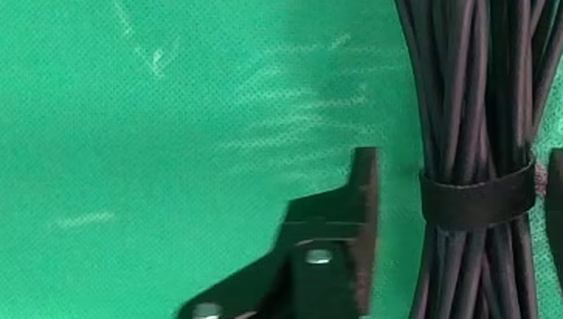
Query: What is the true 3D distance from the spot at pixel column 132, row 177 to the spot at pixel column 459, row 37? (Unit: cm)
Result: 11
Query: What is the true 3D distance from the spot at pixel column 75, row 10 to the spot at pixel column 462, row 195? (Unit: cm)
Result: 12
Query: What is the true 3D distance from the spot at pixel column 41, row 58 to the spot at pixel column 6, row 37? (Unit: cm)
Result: 1
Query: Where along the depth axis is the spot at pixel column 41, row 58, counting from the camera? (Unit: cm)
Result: 21
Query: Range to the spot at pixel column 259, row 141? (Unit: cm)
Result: 19
